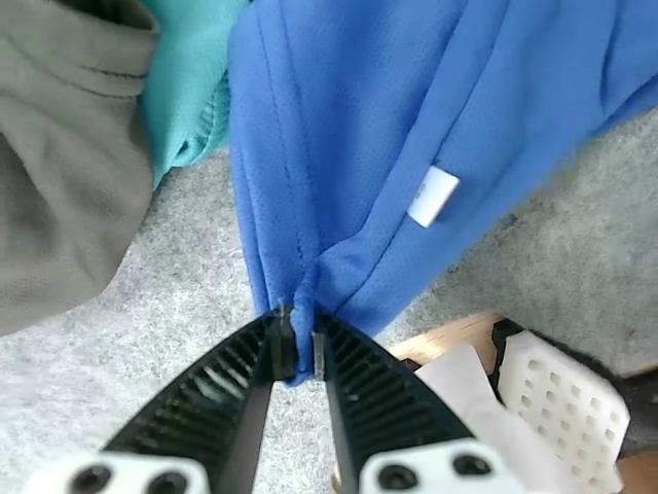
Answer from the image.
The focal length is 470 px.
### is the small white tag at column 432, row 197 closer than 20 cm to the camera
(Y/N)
Y

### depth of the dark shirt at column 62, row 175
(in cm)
roughly 14.0 cm

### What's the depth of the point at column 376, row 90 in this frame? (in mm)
roughly 134 mm

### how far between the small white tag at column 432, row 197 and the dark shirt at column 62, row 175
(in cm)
roughly 10.9 cm

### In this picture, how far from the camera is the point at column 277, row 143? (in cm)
roughly 13.4 cm

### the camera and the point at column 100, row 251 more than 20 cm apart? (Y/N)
N

